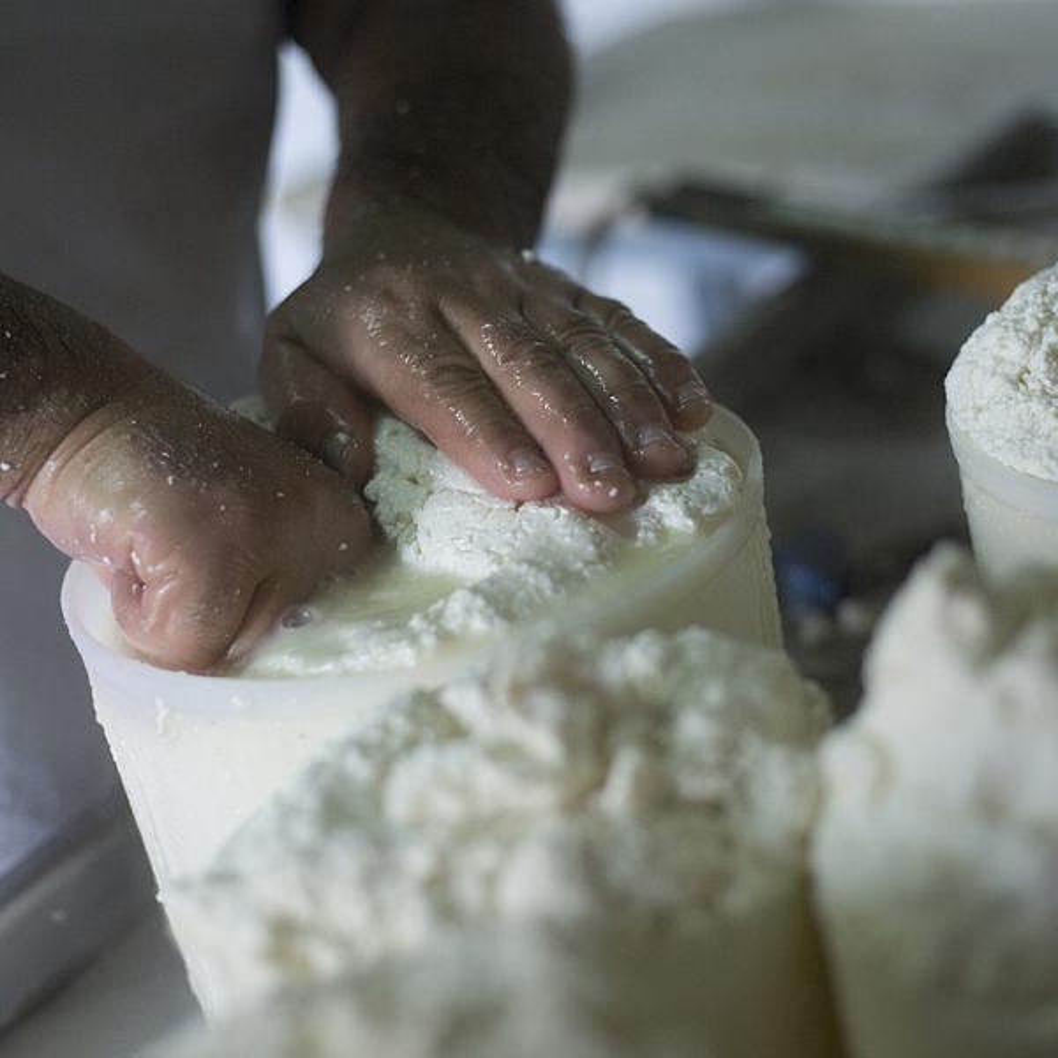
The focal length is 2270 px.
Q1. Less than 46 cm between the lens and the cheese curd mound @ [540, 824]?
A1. no

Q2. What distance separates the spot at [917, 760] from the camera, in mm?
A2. 685 mm

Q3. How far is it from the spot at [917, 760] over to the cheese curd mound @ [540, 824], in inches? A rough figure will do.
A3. 5 in

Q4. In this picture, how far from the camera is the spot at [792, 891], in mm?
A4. 715 mm

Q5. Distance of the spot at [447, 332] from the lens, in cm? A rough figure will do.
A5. 104 cm

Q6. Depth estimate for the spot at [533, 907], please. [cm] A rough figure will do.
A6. 69 cm

